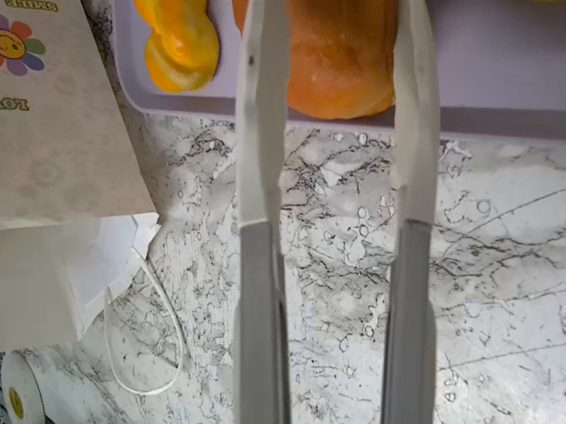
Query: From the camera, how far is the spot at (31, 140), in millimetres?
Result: 290 mm, roughly.
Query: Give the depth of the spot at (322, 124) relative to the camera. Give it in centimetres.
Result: Somewhere near 22.4 cm.
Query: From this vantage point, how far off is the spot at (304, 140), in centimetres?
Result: 24.1 cm, roughly.
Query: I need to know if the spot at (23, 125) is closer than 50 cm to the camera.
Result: yep
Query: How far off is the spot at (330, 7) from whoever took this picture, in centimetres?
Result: About 15.4 cm.
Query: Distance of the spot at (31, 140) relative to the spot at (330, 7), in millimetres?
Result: I get 211 mm.
